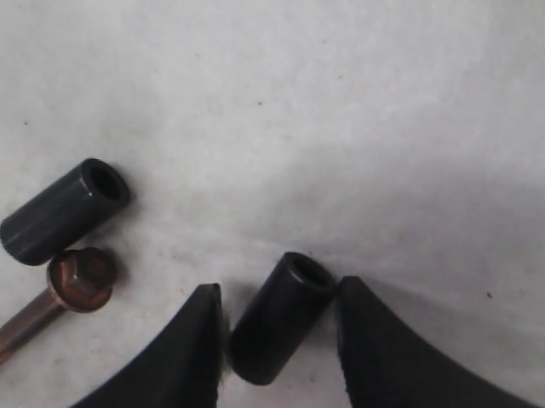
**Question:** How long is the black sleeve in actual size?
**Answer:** 3.7 cm.

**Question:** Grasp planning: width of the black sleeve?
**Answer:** 1.7 cm.

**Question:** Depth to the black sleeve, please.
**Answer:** 10.7 cm.

